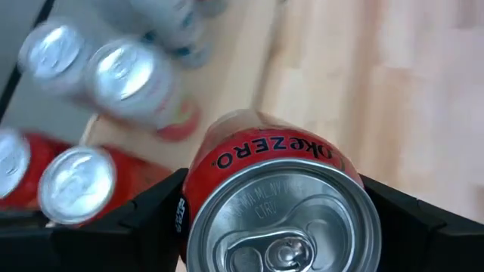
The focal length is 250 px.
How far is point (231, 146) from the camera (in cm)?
7.8
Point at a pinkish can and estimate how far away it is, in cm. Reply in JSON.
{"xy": [133, 78], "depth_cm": 18.4}
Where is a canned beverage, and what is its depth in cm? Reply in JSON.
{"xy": [276, 210], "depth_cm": 6.8}
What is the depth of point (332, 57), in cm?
35.6
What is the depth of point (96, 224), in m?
0.061
